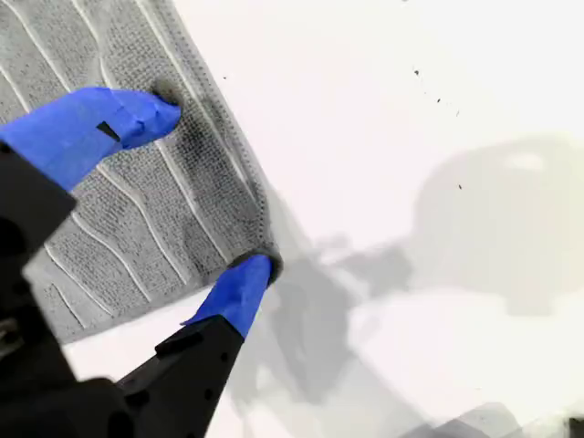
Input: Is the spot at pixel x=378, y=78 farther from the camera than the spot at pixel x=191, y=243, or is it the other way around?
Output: The spot at pixel x=191, y=243.
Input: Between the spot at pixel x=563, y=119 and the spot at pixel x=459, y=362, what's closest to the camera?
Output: The spot at pixel x=563, y=119.
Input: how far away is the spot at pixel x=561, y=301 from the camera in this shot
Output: Roughly 13.2 cm.
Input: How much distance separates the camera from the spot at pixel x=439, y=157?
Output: Roughly 13.1 cm.
